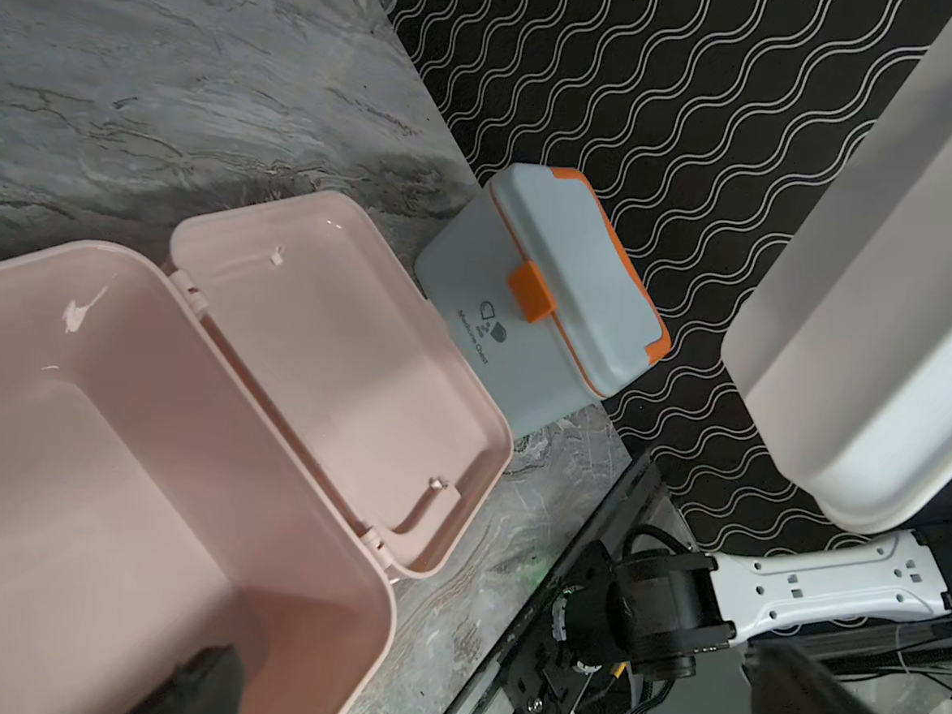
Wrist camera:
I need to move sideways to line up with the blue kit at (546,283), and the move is 3.9 centimeters to the right.
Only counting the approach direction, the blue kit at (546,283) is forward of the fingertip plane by 39.4 centimeters.
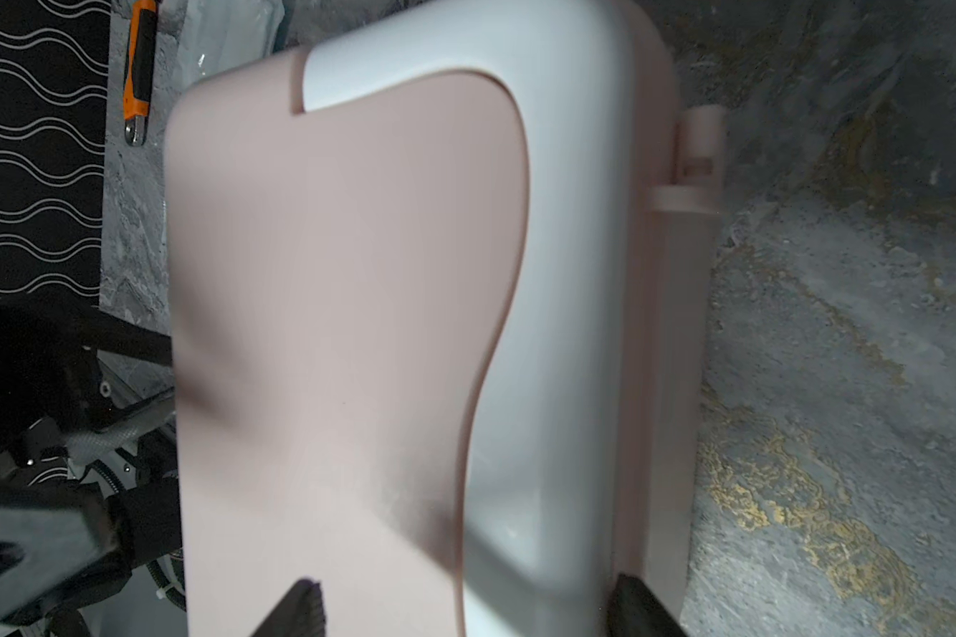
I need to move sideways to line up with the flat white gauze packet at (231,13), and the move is 18.3 centimeters to the left.
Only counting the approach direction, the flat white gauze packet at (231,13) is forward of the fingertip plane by 35.9 centimeters.
